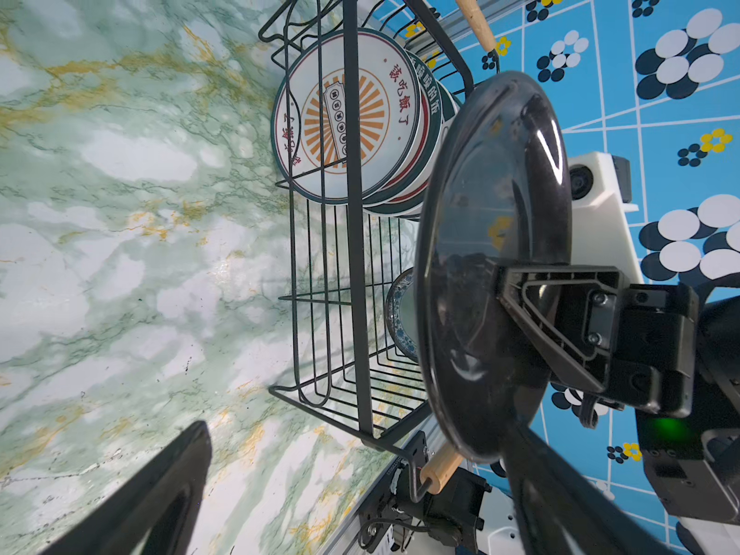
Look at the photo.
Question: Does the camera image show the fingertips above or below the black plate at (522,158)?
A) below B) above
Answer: A

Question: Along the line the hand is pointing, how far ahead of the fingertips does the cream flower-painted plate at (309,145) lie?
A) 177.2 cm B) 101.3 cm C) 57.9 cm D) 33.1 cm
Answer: D

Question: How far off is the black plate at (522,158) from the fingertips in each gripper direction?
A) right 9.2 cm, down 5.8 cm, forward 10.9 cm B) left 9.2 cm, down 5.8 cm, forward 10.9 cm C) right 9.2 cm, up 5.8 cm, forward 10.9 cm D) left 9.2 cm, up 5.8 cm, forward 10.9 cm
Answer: C

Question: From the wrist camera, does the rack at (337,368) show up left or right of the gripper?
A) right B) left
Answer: B

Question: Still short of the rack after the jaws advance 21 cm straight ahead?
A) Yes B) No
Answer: A

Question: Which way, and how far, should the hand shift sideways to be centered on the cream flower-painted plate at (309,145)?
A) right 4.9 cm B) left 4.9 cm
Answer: B

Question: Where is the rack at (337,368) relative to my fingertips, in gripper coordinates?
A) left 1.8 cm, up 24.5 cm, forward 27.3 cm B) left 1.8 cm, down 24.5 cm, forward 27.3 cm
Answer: B

